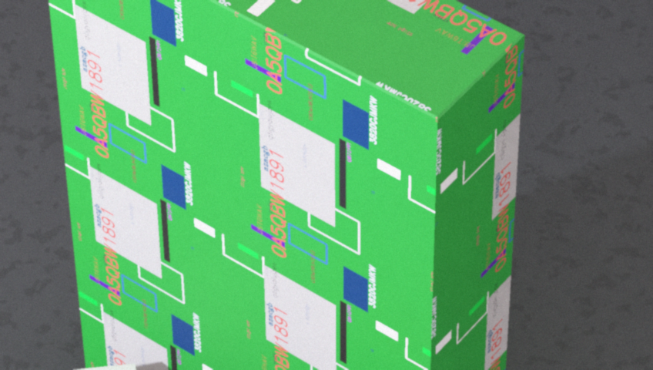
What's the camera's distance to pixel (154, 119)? 4 ft.
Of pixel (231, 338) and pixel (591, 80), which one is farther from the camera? Pixel (591, 80).
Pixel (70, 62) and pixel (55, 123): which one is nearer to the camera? Pixel (70, 62).
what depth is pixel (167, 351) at 4 ft.
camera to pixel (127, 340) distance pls 4 ft.
